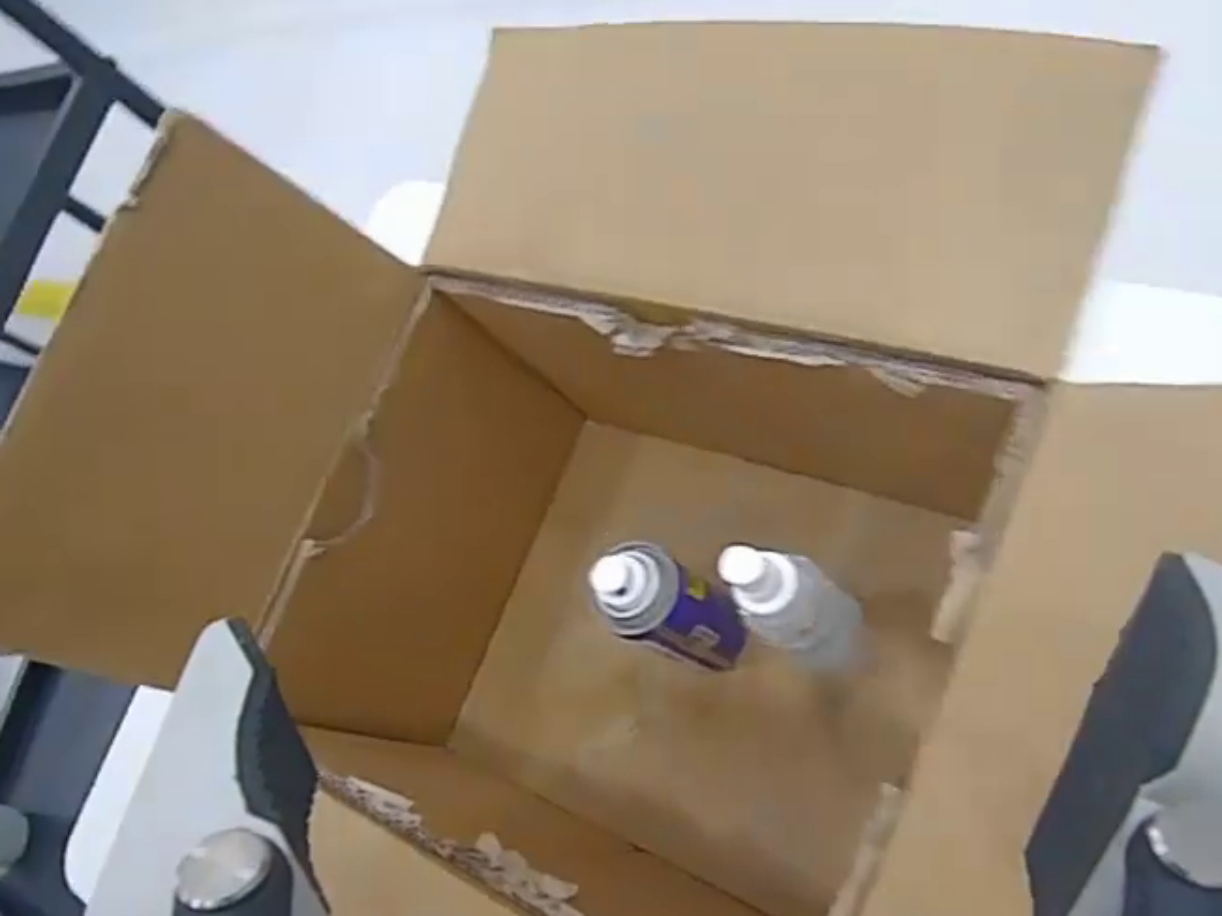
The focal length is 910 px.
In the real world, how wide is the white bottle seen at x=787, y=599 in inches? about 1.7 inches
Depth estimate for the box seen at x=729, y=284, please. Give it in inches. about 14.0 inches
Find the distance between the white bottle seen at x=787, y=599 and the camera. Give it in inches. about 15.1 inches
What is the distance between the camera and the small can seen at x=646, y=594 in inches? about 15.6 inches
